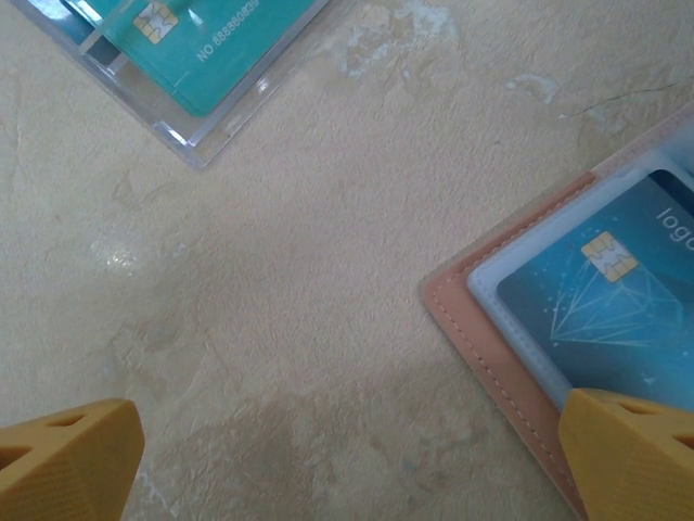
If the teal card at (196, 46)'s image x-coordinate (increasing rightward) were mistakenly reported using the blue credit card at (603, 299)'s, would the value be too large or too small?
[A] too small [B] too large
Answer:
[B]
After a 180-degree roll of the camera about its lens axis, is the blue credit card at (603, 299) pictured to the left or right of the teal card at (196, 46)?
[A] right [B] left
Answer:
[B]
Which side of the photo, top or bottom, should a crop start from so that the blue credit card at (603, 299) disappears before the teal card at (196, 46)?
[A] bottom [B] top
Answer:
[A]
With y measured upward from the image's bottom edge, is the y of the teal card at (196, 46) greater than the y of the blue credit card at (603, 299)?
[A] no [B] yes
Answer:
[B]
